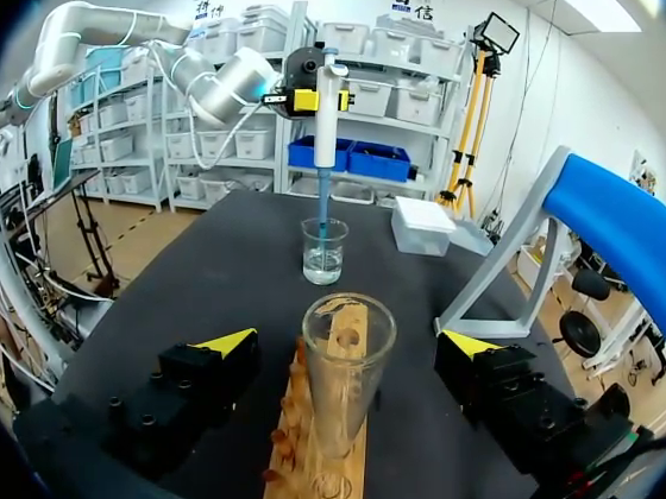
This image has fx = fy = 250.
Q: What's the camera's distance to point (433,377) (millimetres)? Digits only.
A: 248
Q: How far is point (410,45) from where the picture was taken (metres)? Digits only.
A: 1.193
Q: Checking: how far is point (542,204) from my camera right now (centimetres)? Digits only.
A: 18.3
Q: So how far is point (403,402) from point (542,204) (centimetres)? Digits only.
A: 25.1
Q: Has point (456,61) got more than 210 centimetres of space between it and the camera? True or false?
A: False.
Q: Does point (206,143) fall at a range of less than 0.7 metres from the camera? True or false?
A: False.
